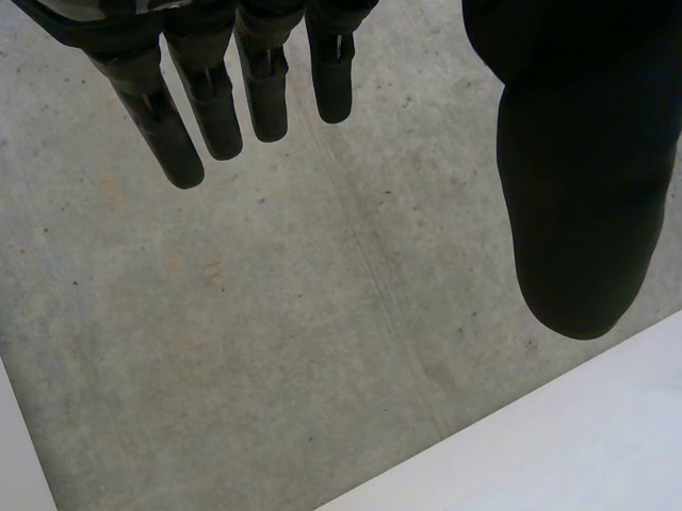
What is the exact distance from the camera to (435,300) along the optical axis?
73.2 centimetres

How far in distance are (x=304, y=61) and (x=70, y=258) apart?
0.507 meters

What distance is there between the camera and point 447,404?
713mm

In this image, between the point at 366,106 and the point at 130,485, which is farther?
the point at 366,106

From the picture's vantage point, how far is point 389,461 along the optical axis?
0.683m

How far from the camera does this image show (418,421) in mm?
701

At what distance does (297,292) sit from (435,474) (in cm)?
34.2

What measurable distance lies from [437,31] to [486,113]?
7.26 inches

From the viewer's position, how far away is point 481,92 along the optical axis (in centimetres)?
79.9

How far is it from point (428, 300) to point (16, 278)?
2.133 feet

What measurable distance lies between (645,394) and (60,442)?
32.89 inches

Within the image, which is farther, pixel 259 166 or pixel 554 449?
pixel 259 166

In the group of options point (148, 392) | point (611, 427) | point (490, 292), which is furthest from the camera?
point (490, 292)

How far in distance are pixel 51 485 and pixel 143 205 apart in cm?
42.9

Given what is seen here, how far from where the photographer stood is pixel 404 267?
72.9 centimetres

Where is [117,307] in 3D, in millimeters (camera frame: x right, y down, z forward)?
(-346, 74, 641)

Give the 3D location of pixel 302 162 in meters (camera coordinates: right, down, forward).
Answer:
(-0.069, -0.167, 0.720)

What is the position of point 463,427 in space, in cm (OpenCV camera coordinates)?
(20.7, 28.8, 71.2)

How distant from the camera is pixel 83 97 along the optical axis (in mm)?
669

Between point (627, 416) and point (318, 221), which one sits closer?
point (627, 416)

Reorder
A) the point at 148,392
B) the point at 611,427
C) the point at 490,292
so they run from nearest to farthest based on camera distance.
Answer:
the point at 611,427, the point at 148,392, the point at 490,292

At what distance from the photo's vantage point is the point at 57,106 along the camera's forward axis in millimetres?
660

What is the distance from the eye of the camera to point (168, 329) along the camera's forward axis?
649 mm
